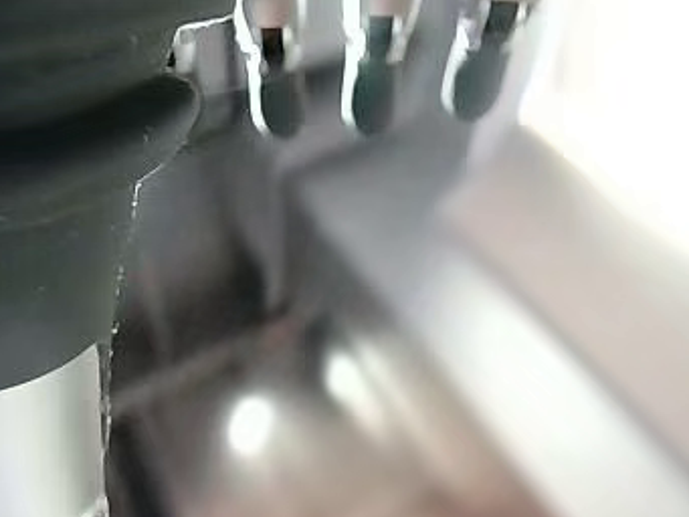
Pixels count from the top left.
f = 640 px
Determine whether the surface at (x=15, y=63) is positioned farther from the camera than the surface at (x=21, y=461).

No

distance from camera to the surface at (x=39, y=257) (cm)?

7.1 cm

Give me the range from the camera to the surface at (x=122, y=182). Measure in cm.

7.1 cm

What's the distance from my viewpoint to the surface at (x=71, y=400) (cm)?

8.4 cm

